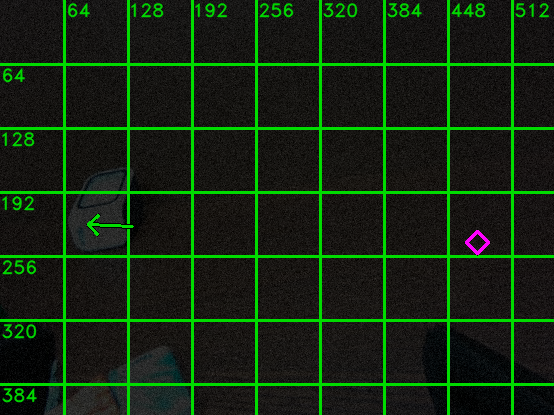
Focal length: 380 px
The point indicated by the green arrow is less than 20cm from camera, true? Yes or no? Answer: No
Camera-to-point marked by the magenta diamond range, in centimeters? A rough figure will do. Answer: 41cm
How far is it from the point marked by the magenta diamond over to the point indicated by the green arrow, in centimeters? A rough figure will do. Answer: 50cm
